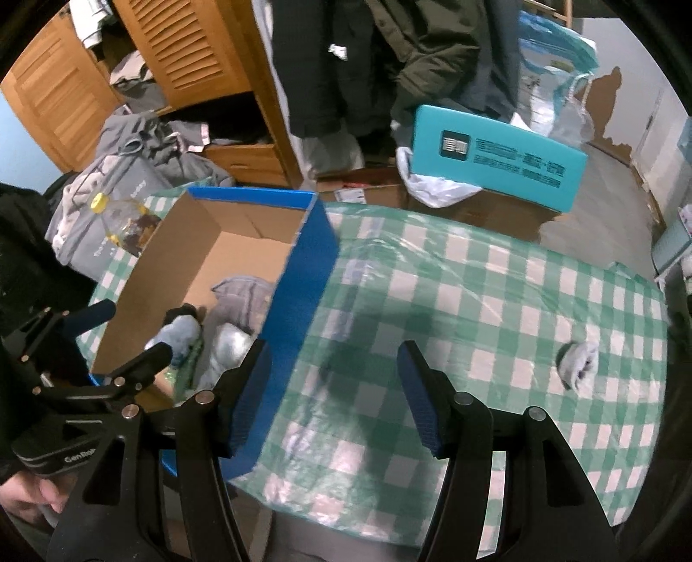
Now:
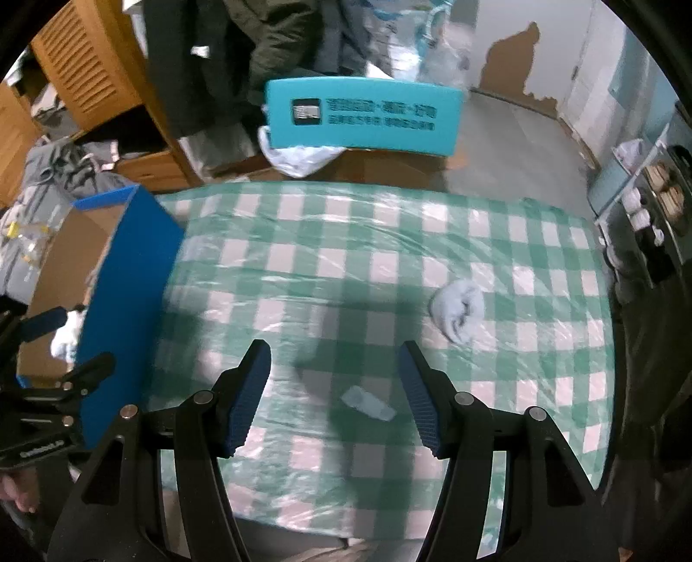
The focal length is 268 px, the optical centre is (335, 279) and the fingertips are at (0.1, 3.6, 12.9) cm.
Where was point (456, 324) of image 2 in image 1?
[577, 377]
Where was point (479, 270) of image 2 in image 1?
[591, 331]
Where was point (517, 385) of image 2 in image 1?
[599, 428]
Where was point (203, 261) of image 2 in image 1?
[369, 289]
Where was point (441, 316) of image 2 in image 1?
[569, 369]
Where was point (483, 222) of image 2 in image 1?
[598, 290]
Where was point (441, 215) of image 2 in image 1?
[572, 279]
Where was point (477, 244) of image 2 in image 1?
[593, 308]
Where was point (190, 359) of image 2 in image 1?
[351, 391]
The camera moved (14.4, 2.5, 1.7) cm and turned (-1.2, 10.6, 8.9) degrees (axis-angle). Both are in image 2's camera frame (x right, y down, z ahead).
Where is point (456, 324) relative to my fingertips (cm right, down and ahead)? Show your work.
Same point in image 1: (577, 377)
Lens distortion: too large to triangulate
Estimated depth ≈ 23.8 cm
Right of the camera ≈ 11.8 cm
Down from the camera ≈ 4.4 cm
Offset = (right, down, depth) − fingertips = (11.8, 4.4, 23.8) − (0.1, 3.6, 12.9) = (11.7, 0.8, 10.9) cm
Would closing now pinch that exact spot? no
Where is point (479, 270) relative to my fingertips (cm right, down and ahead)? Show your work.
Same point in image 1: (591, 331)
Lens distortion: too large to triangulate
Estimated depth ≈ 28.2 cm
Right of the camera ≈ 17.1 cm
Down from the camera ≈ -1.0 cm
Offset = (right, down, depth) − fingertips = (17.1, -1.0, 28.2) − (0.1, 3.6, 12.9) = (17.0, -4.6, 15.3) cm
Would closing now pinch that exact spot? no
